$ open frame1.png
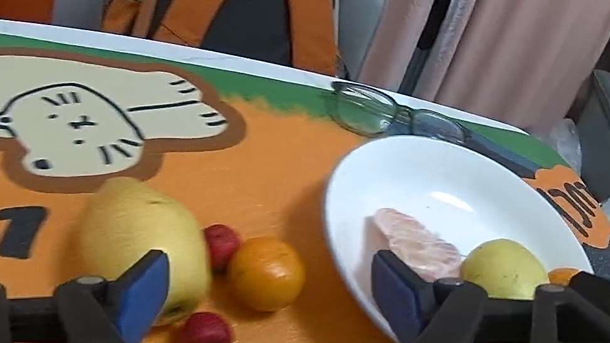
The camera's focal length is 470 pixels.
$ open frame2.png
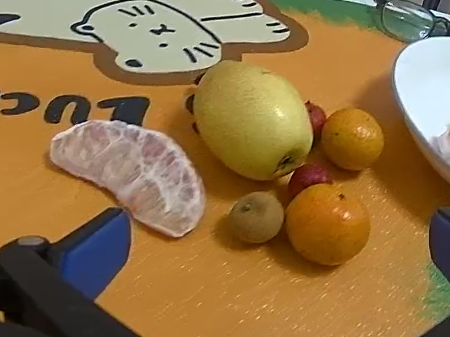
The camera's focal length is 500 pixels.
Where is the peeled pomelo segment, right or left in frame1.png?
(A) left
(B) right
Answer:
B
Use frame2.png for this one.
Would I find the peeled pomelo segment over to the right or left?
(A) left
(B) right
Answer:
A
